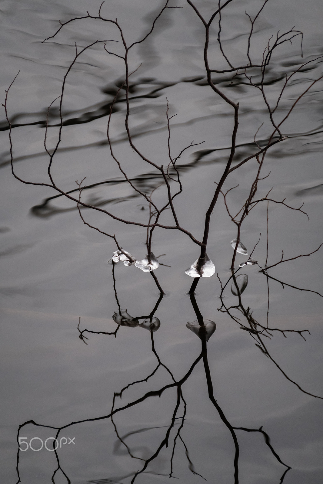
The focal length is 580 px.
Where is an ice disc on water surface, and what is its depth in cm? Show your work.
Location: (201, 268)
Opposite edges: (185, 273), (214, 264)
Span in pixels = √((214 − 185)² + (273 − 264)²) = 30 px
True span ≈ 5.8 cm
Depth = focal length × true span ÷ span in pixels = 580 × 5.8 ÷ 30 = 112.1 cm
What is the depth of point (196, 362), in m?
1.030
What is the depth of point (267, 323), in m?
1.115
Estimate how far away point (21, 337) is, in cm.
109.8
